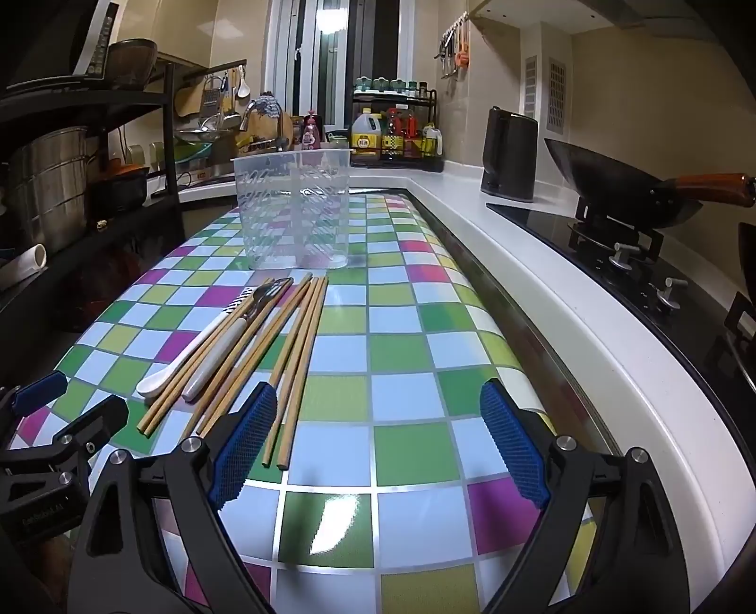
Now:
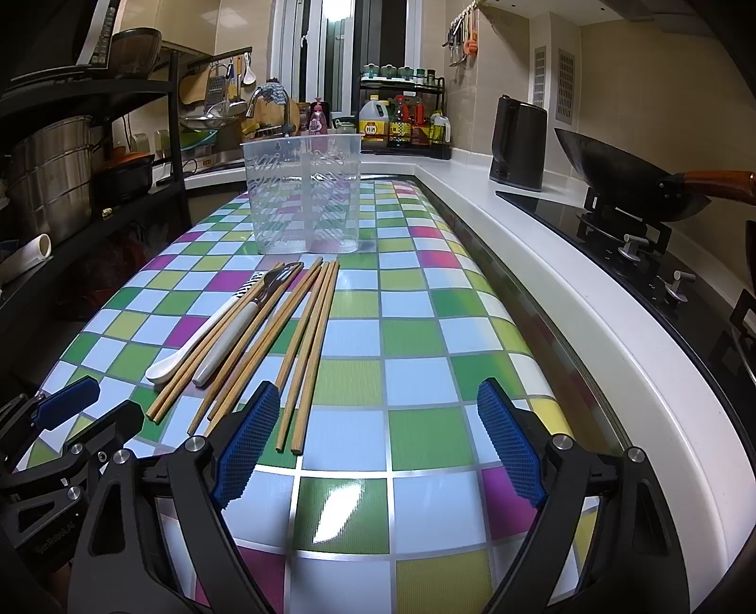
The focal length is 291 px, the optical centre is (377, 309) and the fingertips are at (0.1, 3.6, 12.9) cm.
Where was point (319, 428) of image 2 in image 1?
[304, 444]
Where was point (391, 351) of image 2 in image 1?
[378, 366]
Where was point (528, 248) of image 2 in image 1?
[517, 261]
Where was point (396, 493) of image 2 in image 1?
[381, 508]
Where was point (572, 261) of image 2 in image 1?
[562, 272]
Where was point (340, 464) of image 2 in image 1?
[327, 478]
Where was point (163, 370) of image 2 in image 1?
[153, 384]
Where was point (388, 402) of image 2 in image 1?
[374, 418]
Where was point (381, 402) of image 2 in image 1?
[367, 418]
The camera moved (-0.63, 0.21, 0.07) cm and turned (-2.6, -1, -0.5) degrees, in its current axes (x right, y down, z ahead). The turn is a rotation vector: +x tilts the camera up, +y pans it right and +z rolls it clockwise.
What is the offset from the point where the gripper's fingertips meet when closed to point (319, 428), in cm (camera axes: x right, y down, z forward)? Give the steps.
Same point in image 1: (304, 444)
Lens distortion: too large to triangulate
Estimated depth ≈ 16.4 cm
Right of the camera ≈ -3.6 cm
Down from the camera ≈ 7.2 cm
Offset = (right, down, depth) - fingertips = (-3.6, 7.2, 16.4) - (0.1, 3.6, 12.9) = (-3.7, 3.6, 3.5) cm
If I closed now, would that point be between the fingertips? no
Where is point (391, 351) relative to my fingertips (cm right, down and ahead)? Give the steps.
Same point in image 1: (378, 366)
Lens distortion: small
Without the rotation = (378, 366) rotated by (2.6, 1, 0.5) degrees = (383, 352)
Shift in x = 383 - 391 = -8 px, too small to triangulate
Estimated depth ≈ 22.3 cm
Right of the camera = (x - centre x) · depth / focal length = (391 - 377) · 22.3 / 291 = 1.1 cm
Down from the camera = (y - centre y) · depth / focal length = (351 - 309) · 22.3 / 291 = 3.2 cm
Offset = (right, down, depth) - fingertips = (1.1, 3.2, 22.3) - (0.1, 3.6, 12.9) = (1.0, -0.4, 9.4) cm
If I closed now, would that point be between the fingertips? no
